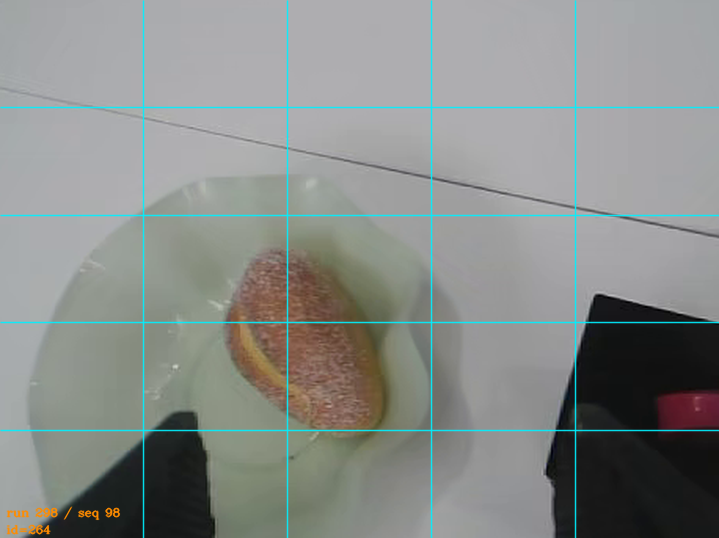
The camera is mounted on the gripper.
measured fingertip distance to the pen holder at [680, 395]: 18.6cm
